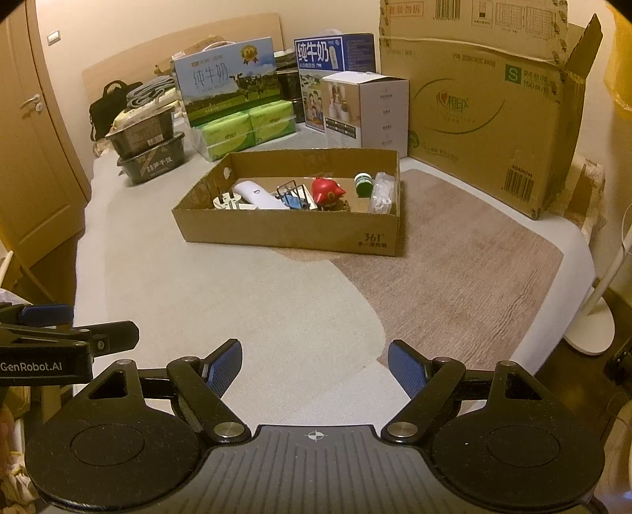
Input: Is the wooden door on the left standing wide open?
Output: No, it looks shut.
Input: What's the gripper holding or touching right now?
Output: Nothing, the jaws are open and empty.
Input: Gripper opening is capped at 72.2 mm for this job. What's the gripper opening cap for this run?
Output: 72.2 mm
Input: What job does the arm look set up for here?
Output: It looks set up for tabletop pick-and-place with the small items in the open cardboard box, though no pick has started.
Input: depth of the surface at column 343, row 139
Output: 0.566 meters
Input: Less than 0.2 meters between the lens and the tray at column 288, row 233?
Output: No
